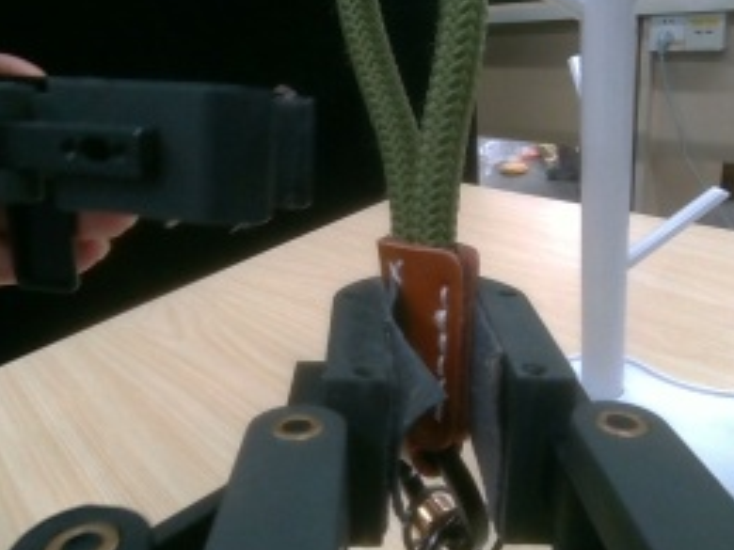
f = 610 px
**Question:** is there a white post stand here
**Answer:** Yes.

**Question:** Taking depth into account, what's the distance between the point at (199, 100) and the point at (673, 18)? A rough figure will do.
**Answer:** 65 inches.

